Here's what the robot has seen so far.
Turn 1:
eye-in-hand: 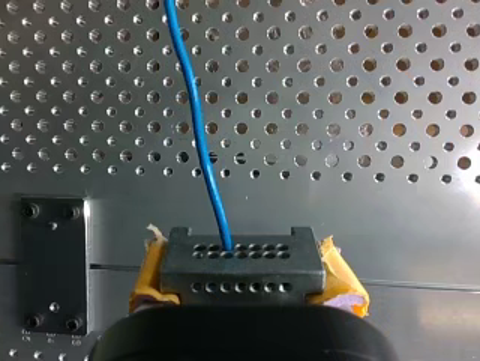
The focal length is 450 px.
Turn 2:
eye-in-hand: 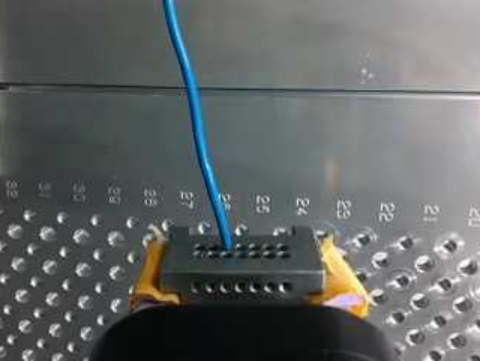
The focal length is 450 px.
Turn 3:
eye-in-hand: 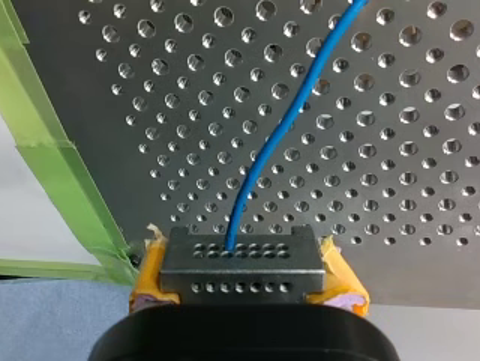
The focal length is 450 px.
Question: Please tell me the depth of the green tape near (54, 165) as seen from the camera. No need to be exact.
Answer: 31 centimetres

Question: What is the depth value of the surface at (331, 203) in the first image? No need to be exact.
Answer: 30 centimetres

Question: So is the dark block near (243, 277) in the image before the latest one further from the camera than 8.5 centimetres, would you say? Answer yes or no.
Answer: Yes

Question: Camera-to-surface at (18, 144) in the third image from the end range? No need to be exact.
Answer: 32 centimetres

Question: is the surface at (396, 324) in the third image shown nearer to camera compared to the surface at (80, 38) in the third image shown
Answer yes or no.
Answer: No

